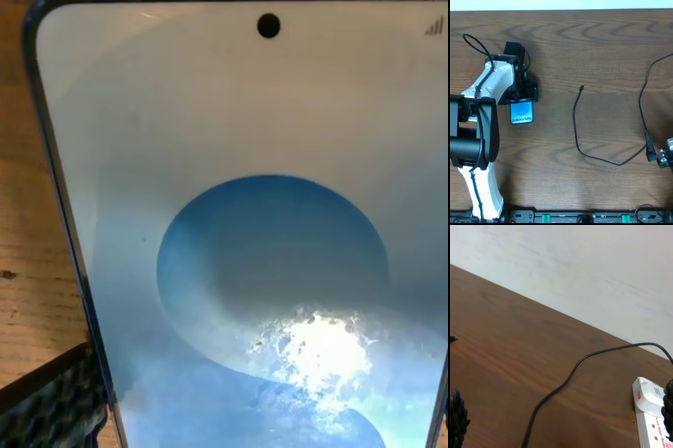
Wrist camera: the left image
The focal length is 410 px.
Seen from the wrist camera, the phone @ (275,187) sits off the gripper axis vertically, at 4.8 cm up.
